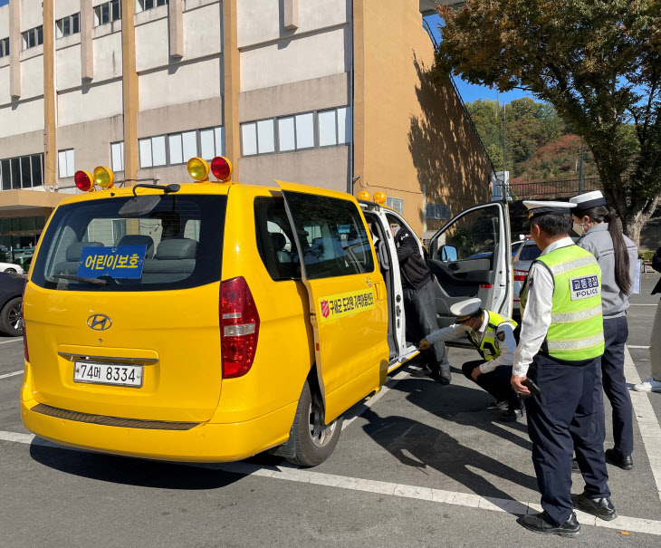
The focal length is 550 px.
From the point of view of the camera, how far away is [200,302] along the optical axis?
2961 millimetres

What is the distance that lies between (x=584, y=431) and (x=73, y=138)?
27.8 m

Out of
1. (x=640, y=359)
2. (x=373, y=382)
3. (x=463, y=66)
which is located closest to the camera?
(x=373, y=382)

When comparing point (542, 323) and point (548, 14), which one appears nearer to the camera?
point (542, 323)

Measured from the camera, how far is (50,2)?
26.8 meters

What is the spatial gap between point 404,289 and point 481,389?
1283 millimetres

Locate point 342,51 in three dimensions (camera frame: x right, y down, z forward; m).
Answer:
(0.42, -7.60, 18.86)

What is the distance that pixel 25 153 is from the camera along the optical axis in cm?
2817

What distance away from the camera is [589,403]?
3.00 meters

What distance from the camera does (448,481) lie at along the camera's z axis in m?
3.54

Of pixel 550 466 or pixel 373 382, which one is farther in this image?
pixel 373 382

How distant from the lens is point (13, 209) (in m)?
27.0

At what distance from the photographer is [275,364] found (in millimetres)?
3104

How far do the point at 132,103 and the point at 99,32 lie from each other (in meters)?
4.24

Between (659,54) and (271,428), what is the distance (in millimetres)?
21072

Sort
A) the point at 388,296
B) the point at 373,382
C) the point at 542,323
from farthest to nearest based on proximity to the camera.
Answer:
the point at 388,296, the point at 373,382, the point at 542,323

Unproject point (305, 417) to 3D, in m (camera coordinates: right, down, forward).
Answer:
(-0.16, 0.89, 3.45)

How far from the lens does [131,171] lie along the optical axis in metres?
23.9

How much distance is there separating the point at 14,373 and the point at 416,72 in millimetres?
19945

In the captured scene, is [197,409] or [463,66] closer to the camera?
[197,409]

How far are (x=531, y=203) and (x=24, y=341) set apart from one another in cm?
331

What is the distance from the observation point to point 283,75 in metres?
20.1

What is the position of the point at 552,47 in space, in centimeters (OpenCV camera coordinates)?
(731, -744, 1817)
